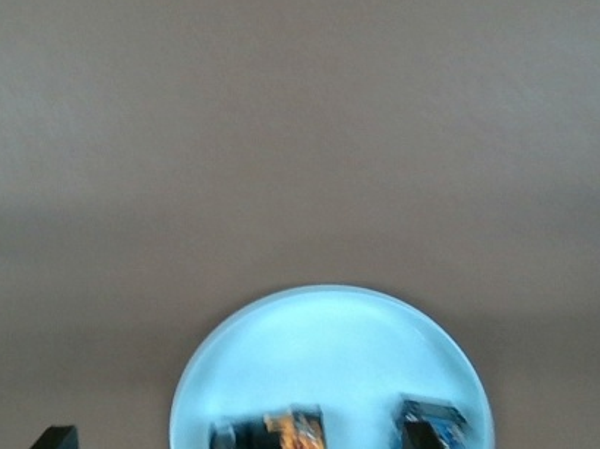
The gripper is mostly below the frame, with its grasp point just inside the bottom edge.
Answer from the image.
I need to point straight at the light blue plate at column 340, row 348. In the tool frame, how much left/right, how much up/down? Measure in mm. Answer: right 46 mm; down 27 mm
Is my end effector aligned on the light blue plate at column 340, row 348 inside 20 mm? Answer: no
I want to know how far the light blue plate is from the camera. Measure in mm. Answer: 335 mm
